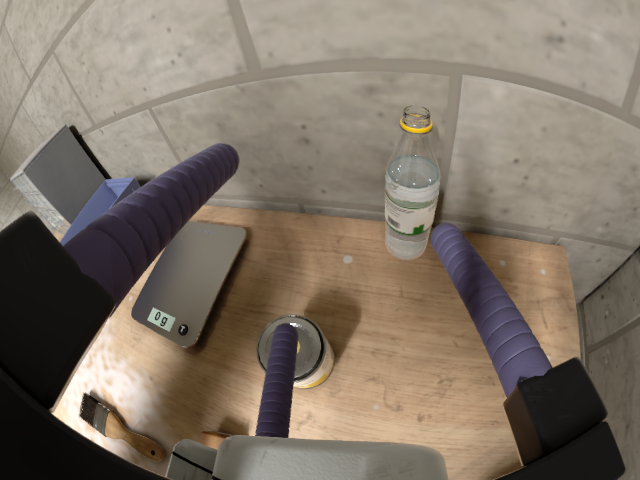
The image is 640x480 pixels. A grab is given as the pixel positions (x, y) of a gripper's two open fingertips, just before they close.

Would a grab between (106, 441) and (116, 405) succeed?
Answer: Yes

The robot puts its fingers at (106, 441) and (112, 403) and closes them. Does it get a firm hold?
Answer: Yes

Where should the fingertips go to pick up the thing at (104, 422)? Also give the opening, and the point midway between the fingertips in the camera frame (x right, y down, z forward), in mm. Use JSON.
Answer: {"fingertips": [[109, 399], [118, 445]], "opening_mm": 82, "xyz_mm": [-338, 297, 266]}

